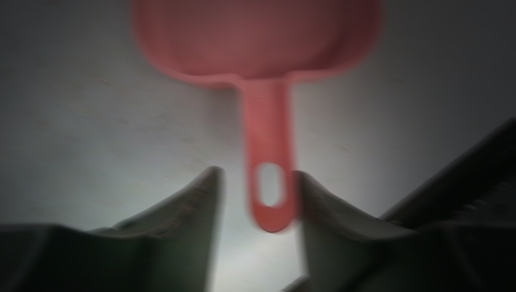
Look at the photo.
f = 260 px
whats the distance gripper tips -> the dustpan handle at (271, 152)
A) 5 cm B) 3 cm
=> B
